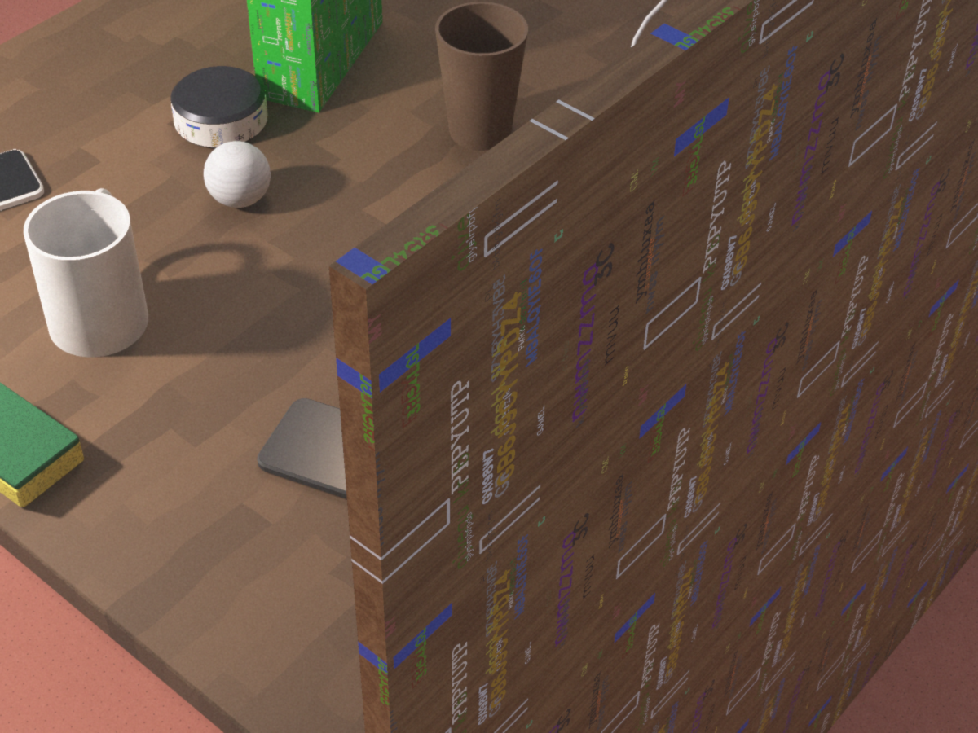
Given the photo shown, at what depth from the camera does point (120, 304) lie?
1258mm

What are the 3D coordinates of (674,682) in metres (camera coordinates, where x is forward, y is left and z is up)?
(1.246, -0.142, -0.243)

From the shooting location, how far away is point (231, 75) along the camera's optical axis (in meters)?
1.48

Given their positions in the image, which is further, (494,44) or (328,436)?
(494,44)

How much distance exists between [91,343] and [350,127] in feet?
1.14

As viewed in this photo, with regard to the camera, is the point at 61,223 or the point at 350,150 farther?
the point at 350,150

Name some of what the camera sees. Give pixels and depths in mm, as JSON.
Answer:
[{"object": "cup", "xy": [481, 76], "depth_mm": 1398}, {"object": "can", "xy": [218, 106], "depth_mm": 1452}]

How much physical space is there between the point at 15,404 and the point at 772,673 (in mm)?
719

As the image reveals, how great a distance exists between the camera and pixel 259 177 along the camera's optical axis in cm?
137.9

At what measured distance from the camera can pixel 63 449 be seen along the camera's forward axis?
1181 millimetres

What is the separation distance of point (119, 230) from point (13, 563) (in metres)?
0.86

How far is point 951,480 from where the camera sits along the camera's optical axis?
1.70 meters

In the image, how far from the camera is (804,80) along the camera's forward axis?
2.833 ft

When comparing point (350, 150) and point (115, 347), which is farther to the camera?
point (350, 150)

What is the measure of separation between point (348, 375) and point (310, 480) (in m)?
0.53

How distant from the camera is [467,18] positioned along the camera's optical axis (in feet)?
4.72

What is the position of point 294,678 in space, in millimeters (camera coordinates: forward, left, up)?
(1081, 129, -207)

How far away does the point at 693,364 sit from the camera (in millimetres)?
942
